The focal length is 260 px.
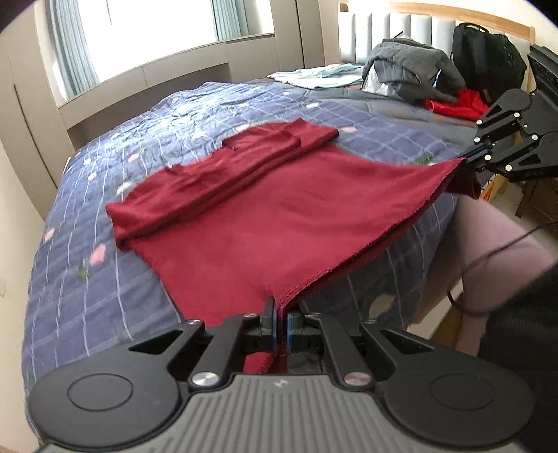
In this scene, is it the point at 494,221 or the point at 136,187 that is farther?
the point at 136,187

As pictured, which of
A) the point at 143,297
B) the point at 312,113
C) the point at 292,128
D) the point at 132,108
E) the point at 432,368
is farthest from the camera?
the point at 132,108

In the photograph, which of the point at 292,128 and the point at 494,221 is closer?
the point at 494,221

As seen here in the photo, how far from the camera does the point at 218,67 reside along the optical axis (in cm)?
171.7

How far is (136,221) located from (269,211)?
0.734 feet

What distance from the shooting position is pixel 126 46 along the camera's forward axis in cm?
146.9

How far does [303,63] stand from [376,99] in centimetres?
158.7

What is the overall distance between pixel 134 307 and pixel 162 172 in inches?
12.80

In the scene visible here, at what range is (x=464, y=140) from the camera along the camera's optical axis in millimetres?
562

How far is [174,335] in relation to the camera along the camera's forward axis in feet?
0.276

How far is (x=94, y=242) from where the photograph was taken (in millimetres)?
390

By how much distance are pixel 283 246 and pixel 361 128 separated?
0.430 metres

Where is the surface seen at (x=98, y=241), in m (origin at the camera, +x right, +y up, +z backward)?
(-0.345, -0.001, -0.391)

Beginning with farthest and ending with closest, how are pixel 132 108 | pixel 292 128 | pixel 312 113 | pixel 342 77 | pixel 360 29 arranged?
pixel 132 108 → pixel 360 29 → pixel 342 77 → pixel 312 113 → pixel 292 128

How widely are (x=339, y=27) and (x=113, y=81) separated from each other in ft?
5.690

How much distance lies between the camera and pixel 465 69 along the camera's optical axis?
2.234ft

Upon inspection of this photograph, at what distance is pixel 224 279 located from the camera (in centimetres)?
28.4

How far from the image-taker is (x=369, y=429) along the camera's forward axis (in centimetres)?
4.3

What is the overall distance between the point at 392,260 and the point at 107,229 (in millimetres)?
497

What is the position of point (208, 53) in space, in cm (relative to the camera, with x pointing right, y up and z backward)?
(-57.7, 144.9, -153.8)

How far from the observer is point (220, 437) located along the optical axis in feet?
0.137

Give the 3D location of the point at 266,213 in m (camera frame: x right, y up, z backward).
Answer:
(-0.023, 0.038, -0.358)

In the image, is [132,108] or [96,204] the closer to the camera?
[96,204]
